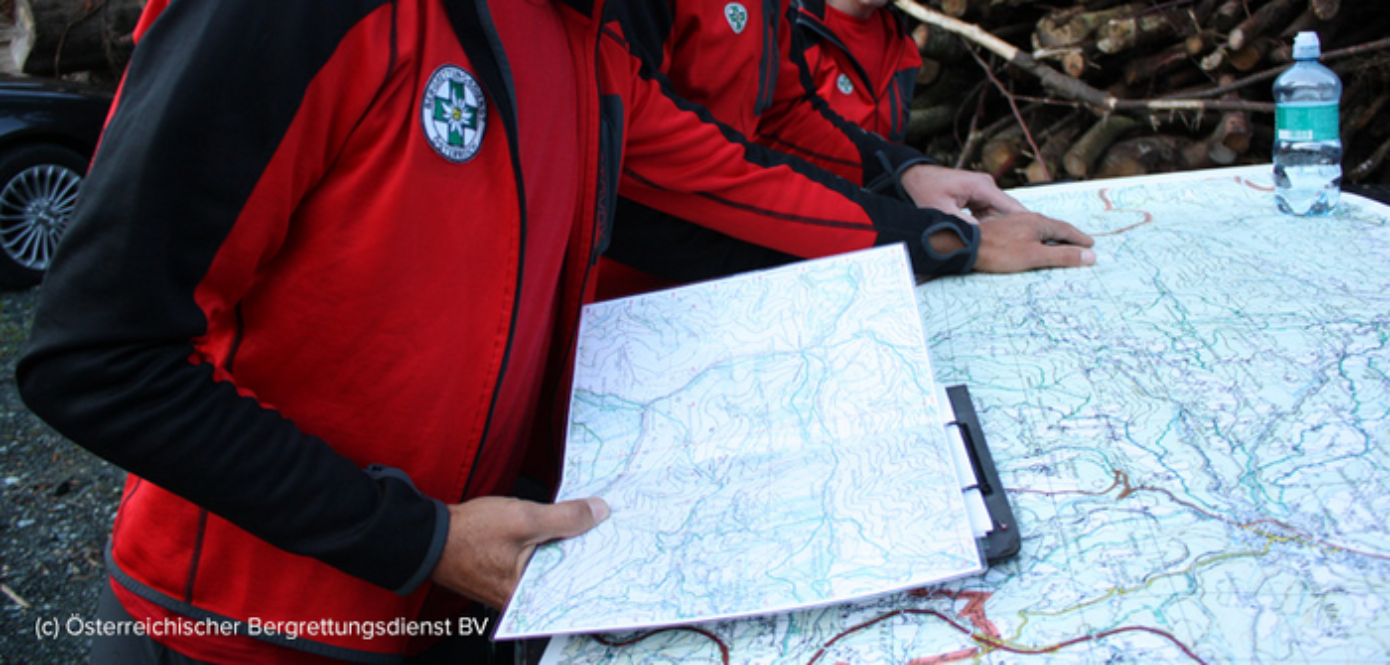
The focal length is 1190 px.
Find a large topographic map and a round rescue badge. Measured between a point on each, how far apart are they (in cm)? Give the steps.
Large topographic map: pixel (753, 453), depth ≈ 92.0 cm
Round rescue badge: pixel (453, 114), depth ≈ 89.1 cm
Gap in the image plane ≈ 34.1 cm
Depth gap = 92.0 − 89.1 = 2.9 cm
Straight-line distance = √(gap in the image plane² + depth gap²) = √(34.1² + 2.9²) = 34.2 cm
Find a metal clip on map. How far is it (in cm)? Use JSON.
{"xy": [985, 479], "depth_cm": 87.3}
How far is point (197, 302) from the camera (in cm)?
78.3
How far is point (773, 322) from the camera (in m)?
1.036
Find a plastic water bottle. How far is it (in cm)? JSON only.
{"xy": [1307, 132], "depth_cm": 138.2}
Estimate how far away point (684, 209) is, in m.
1.262
